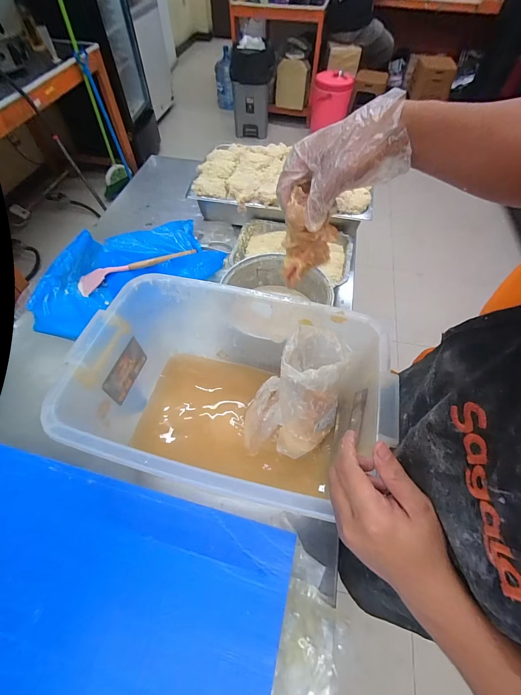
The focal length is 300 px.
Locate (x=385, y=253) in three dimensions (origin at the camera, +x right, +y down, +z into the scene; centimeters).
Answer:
(37.3, -28.2, 88.7)

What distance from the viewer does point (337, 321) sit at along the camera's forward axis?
44.7 cm

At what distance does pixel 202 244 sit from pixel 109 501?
0.669 m

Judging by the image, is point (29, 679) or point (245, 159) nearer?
point (29, 679)

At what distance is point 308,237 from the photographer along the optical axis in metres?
0.372

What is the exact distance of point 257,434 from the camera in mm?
529

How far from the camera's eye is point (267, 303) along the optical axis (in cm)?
46.2

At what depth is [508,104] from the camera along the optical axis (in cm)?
30.7

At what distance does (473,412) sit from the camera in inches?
8.58

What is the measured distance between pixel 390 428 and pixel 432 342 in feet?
2.850

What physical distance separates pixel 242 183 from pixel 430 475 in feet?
2.648

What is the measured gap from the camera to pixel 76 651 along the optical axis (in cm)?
34.4

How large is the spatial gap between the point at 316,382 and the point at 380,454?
155mm

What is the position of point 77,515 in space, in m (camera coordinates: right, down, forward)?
(-0.265, 0.244, 0.430)

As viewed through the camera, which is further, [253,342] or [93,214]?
[93,214]

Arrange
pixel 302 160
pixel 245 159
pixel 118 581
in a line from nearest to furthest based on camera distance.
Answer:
pixel 302 160 → pixel 118 581 → pixel 245 159

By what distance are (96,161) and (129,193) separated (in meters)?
1.638

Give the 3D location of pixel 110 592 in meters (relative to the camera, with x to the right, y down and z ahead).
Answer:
(-0.191, 0.312, 0.378)

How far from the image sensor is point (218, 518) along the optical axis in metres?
0.421

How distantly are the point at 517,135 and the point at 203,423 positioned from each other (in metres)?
0.587

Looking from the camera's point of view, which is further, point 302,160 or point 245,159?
point 245,159

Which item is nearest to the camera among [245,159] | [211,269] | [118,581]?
[118,581]

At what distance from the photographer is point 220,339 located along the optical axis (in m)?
0.579
